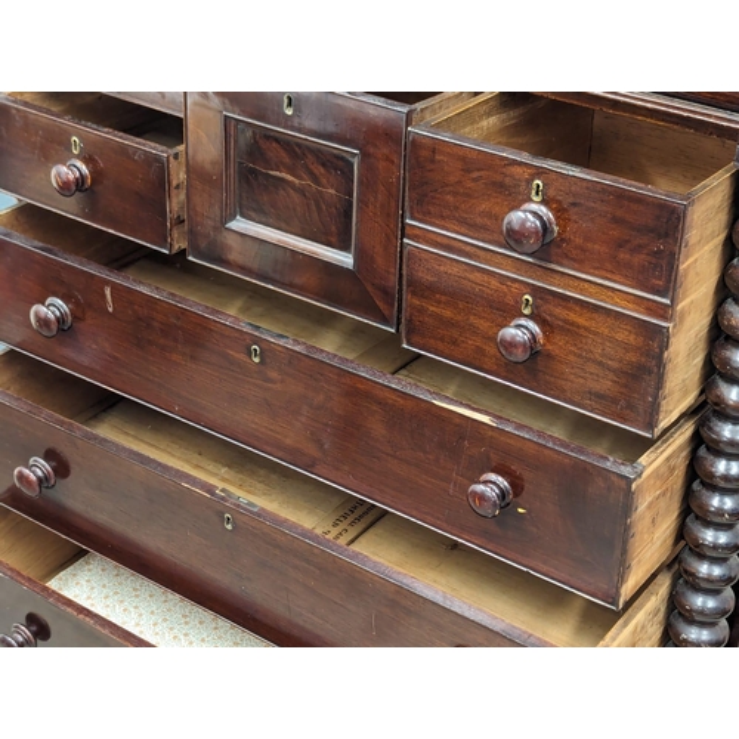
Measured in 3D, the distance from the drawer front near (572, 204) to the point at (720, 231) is 0.6 ft.
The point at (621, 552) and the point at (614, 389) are 0.7 ft apart.
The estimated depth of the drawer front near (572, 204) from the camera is 8.4 ft.
